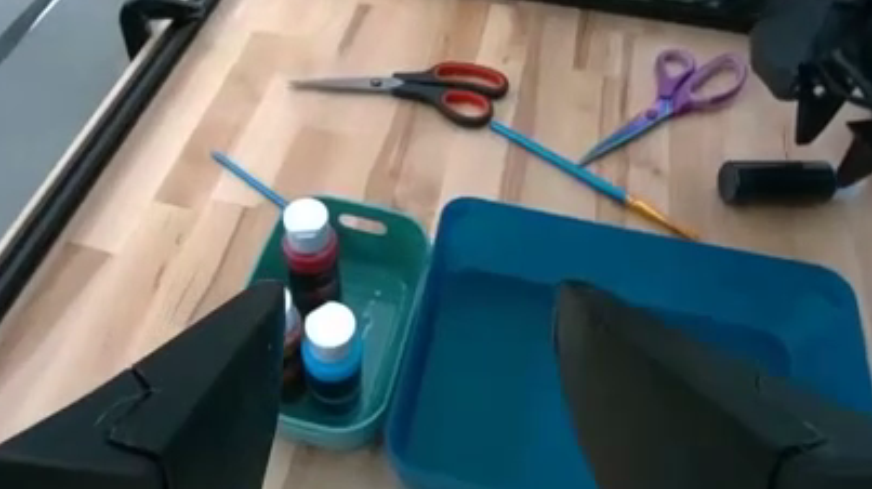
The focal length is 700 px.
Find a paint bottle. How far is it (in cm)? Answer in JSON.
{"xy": [332, 349], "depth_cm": 36.6}
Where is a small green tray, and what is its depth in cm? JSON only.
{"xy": [384, 243], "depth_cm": 49.1}
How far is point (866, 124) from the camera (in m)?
0.44
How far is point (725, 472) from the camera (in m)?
0.07
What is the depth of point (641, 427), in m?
0.08
